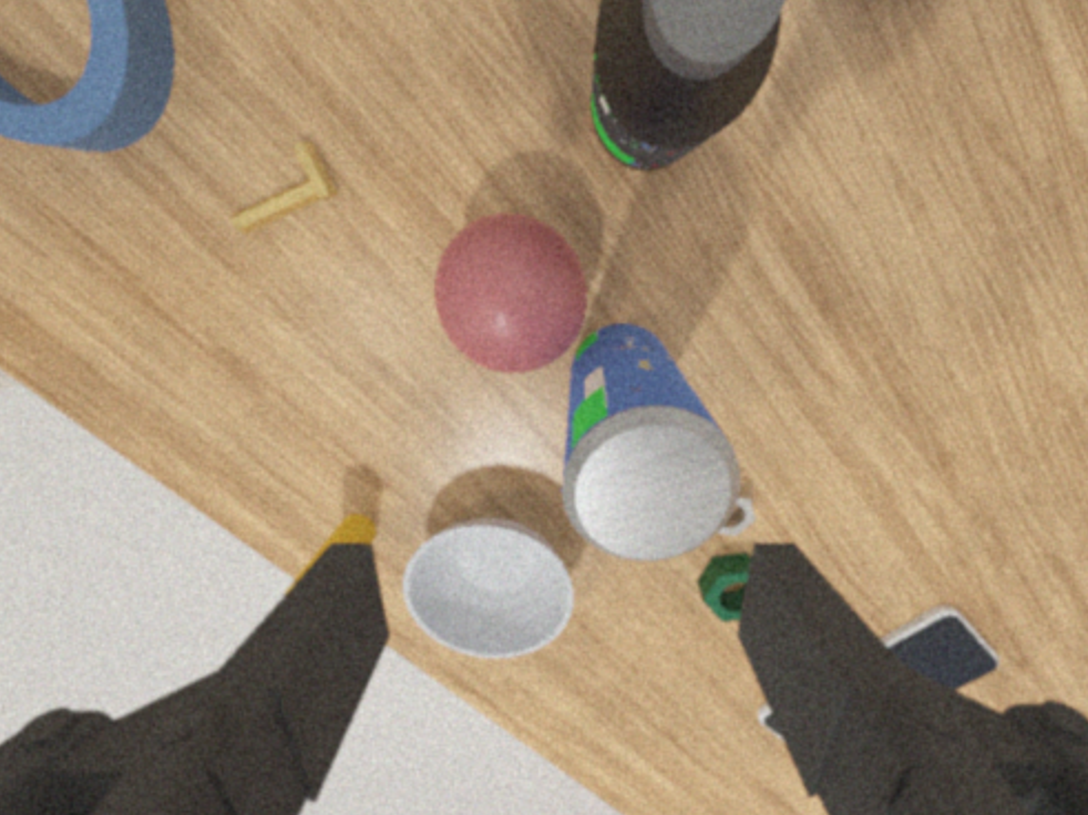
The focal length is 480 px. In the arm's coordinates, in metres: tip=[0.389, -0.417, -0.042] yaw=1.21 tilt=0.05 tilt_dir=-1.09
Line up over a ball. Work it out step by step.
Ball: pixel (510, 293)
Spot straight below the gripper: (569, 482)
Offset right in the picture: about -0.024 m
Offset up in the picture: about 0.044 m
Picture right, in the arm's axes = (cos(yaw), sin(yaw)) = (cos(1.21), sin(1.21)) = (0.353, 0.936)
Picture up, in the arm's axes = (-sin(yaw), cos(yaw)) = (-0.936, 0.353)
Move = offset right * picture right + offset up * picture up = -0.024 * (0.353, 0.936) + 0.044 * (-0.936, 0.353) = (-0.050, -0.007) m
New position = tip + move = (0.389, -0.417) + (-0.050, -0.007) = (0.339, -0.424) m
Length of the move = sqrt((-0.050)^2 + (-0.007)^2) = 0.050 m
Lined up before moving (within 0.02 m)? 0.050 >= 0.02, so no
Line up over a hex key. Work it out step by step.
Hex key: pixel (289, 195)
Spot straight below the gripper: (569, 482)
Offset right in the picture: about -0.131 m
Offset up in the picture: about 0.079 m
Picture right, in the arm's axes = (cos(yaw), sin(yaw)) = (cos(1.21), sin(1.21)) = (0.353, 0.936)
Picture up, in the arm's axes = (-sin(yaw), cos(yaw)) = (-0.936, 0.353)
Move = offset right * picture right + offset up * picture up = -0.131 * (0.353, 0.936) + 0.079 * (-0.936, 0.353) = (-0.120, -0.095) m
New position = tip + move = (0.389, -0.417) + (-0.120, -0.095) = (0.269, -0.512) m
Length of the move = sqrt((-0.120)^2 + (-0.095)^2) = 0.153 m
Lined up before moving (within 0.02 m)? 0.153 >= 0.02, so no
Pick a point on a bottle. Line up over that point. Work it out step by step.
Bottle: pixel (690, 21)
Spot straight below the gripper: (569, 482)
Offset right in the picture: about 0.026 m
Offset up in the picture: about 0.108 m
Picture right, in the arm's axes = (cos(yaw), sin(yaw)) = (cos(1.21), sin(1.21)) = (0.353, 0.936)
Picture up, in the arm's axes = (-sin(yaw), cos(yaw)) = (-0.936, 0.353)
Move = offset right * picture right + offset up * picture up = 0.026 * (0.353, 0.936) + 0.108 * (-0.936, 0.353) = (-0.092, 0.062) m
New position = tip + move = (0.389, -0.417) + (-0.092, 0.062) = (0.297, -0.355) m
Length of the move = sqrt((-0.092)^2 + 0.062^2) = 0.111 m
Lined up before moving (within 0.02 m)? 0.111 >= 0.02, so no
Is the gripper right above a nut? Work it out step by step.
Nut: pixel (738, 517)
Spot straight below the gripper: (569, 482)
Offset right in the picture: about 0.100 m
Offset up in the picture: about -0.090 m
Picture right, in the arm's axes = (cos(yaw), sin(yaw)) = (cos(1.21), sin(1.21)) = (0.353, 0.936)
Picture up, in the arm's axes = (-sin(yaw), cos(yaw)) = (-0.936, 0.353)
Move = offset right * picture right + offset up * picture up = 0.100 * (0.353, 0.936) + (-0.090) * (-0.936, 0.353) = (0.120, 0.062) m
New position = tip + move = (0.389, -0.417) + (0.120, 0.062) = (0.509, -0.355) m
Length of the move = sqrt(0.120^2 + 0.062^2) = 0.135 m
Lined up (within 0.02 m)? 0.135 >= 0.02, so no
